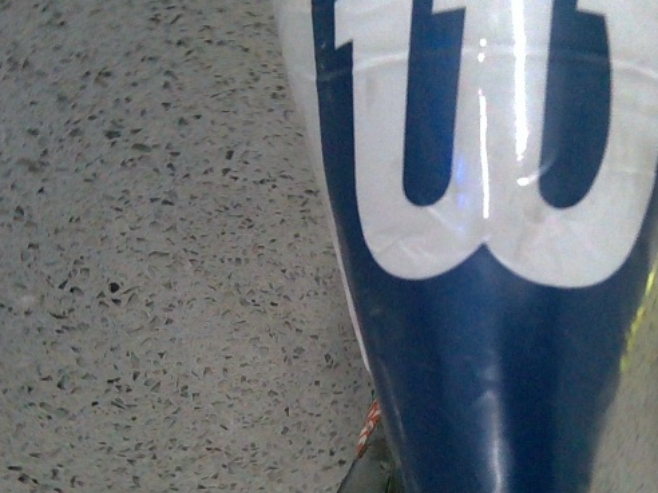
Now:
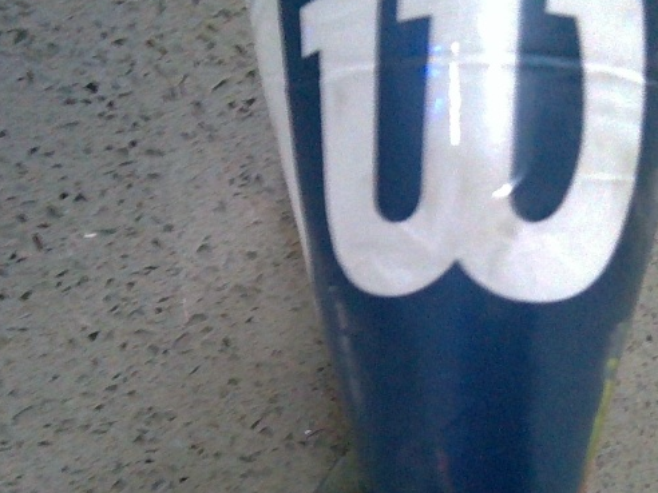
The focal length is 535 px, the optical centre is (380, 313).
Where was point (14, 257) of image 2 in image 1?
out of view
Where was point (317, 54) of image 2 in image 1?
moved
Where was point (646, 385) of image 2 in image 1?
hidden
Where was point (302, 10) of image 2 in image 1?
moved
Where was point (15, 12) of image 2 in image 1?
out of view
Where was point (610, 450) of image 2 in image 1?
hidden
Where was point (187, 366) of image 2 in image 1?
out of view
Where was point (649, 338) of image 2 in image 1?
hidden
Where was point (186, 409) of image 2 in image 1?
out of view
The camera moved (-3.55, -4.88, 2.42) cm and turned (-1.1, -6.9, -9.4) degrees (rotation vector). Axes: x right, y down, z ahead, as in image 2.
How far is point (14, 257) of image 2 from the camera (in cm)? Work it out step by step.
In image 1: out of view, so can't triangulate
Estimated depth ≈ 10.4 cm
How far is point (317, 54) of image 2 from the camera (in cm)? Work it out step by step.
In image 1: it moved, so can't triangulate
Estimated depth ≈ 6.1 cm
